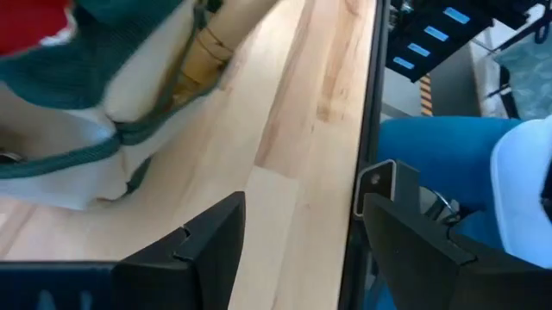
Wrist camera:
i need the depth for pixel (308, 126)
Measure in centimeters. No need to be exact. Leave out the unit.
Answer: 27
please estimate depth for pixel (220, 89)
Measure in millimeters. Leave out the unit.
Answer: 255
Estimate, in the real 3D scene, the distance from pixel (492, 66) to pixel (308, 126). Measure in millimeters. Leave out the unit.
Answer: 2671
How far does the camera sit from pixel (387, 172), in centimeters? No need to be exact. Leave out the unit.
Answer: 23
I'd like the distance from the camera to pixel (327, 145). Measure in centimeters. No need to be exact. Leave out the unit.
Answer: 27
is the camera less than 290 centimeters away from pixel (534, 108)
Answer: yes
